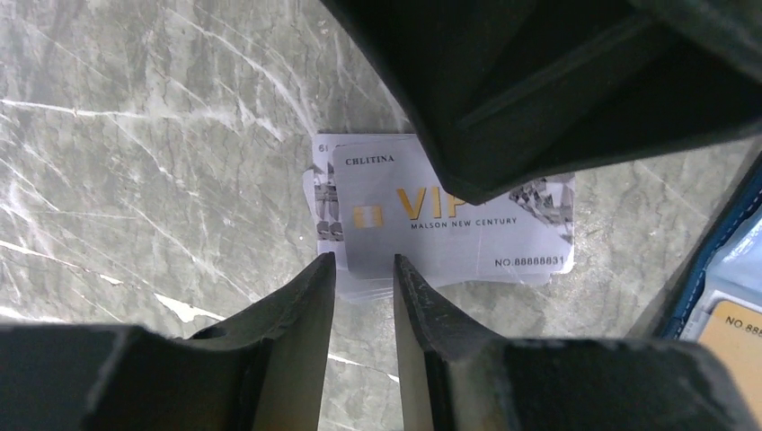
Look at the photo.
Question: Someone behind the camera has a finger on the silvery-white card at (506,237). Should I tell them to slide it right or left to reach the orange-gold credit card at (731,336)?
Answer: right

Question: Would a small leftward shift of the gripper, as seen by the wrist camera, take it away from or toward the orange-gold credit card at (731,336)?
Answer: away from

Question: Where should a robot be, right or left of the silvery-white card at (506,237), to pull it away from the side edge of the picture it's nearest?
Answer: left

